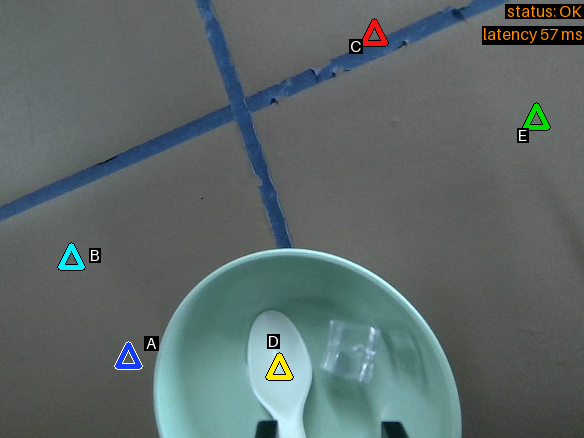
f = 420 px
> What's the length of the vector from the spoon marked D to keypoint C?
7.4in.
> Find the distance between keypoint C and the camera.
9.0in.
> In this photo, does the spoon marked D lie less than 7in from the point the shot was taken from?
No.
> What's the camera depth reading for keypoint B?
11.0in.
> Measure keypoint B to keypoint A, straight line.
3.0in.
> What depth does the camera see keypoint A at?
10.5in.
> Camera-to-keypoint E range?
8.3in.
